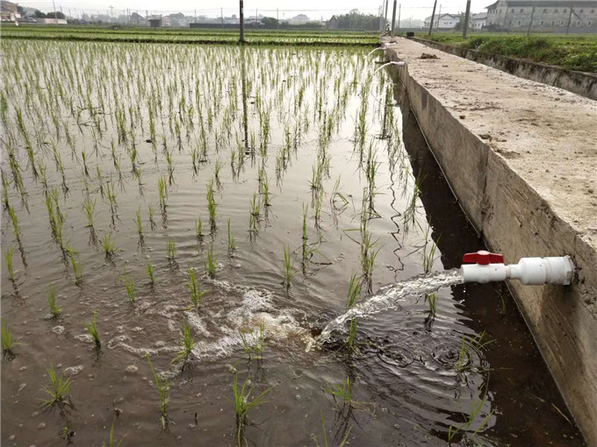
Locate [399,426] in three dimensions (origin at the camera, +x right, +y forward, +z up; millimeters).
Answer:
(349, 1496, -700)

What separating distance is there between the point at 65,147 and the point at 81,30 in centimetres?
2722

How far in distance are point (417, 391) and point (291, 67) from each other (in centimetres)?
928

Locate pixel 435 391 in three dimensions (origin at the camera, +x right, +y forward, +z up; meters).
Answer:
(0.52, 1.63, -0.63)

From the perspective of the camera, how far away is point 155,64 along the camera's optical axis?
9773 millimetres

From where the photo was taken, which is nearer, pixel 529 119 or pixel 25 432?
pixel 25 432

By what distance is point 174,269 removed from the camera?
239 cm

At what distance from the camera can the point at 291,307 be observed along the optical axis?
2.11m

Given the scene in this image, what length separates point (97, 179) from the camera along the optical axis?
351cm

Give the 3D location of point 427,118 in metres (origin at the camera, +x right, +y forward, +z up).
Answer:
(1.44, 4.86, 1.17)

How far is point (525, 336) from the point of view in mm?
1922

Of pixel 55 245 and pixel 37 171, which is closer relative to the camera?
pixel 55 245

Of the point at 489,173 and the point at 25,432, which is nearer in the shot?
the point at 25,432

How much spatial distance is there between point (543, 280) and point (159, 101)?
5.45 m

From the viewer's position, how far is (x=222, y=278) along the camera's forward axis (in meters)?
2.33

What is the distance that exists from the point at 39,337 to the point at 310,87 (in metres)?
6.69

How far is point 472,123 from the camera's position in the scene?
10.5 ft

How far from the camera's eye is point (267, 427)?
1.49 m

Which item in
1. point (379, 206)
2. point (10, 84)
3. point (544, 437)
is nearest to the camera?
point (544, 437)

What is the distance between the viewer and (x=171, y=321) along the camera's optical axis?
2.00 metres

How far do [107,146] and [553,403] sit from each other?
4159 mm

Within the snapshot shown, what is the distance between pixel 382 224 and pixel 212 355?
1.57 meters

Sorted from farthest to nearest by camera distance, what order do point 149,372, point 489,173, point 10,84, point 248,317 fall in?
point 10,84
point 489,173
point 248,317
point 149,372
